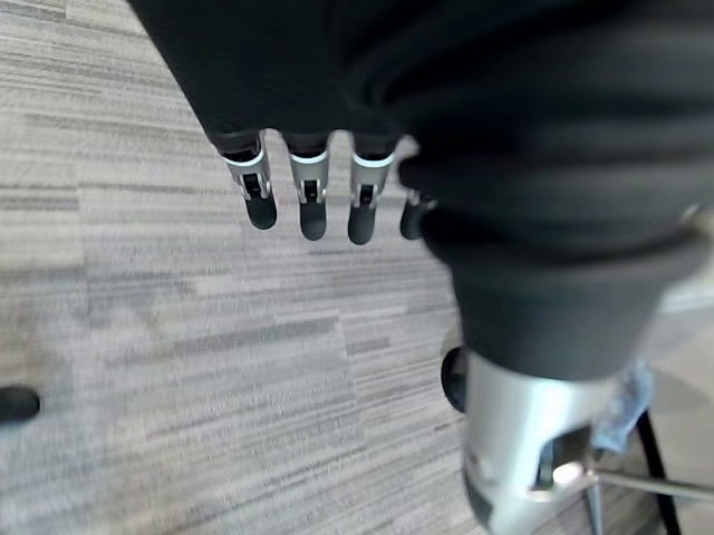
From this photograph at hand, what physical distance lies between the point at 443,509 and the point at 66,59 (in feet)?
3.493

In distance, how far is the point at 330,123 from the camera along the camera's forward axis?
85 mm

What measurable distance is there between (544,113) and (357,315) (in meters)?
0.678

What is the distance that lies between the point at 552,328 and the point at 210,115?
0.309 feet

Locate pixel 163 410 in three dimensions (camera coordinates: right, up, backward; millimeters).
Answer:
(-303, -186, -527)

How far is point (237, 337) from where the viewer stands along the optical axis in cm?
59.6

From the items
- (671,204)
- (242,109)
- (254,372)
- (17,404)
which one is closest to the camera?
(671,204)

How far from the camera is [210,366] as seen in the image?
1.865 ft

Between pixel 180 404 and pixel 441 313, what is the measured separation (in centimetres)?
55.6

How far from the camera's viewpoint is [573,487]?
69mm

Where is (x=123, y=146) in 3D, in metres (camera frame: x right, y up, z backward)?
(-0.393, 0.232, -0.571)

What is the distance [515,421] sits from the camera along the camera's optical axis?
0.062m

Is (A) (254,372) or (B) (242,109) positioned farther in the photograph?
(A) (254,372)

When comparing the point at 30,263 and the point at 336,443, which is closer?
the point at 30,263

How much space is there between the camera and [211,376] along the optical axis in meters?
0.566

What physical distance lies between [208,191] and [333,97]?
0.621m

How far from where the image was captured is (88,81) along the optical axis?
22.29 inches

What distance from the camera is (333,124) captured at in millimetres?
85

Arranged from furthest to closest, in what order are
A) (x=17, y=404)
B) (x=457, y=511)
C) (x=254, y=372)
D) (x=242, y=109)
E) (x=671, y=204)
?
1. (x=457, y=511)
2. (x=254, y=372)
3. (x=17, y=404)
4. (x=242, y=109)
5. (x=671, y=204)

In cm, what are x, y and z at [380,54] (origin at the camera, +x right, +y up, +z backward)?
(0.3, 3.4, -5.1)

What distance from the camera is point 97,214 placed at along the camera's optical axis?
53.6 cm

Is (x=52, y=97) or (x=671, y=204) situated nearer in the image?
(x=671, y=204)

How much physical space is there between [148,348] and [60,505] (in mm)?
222
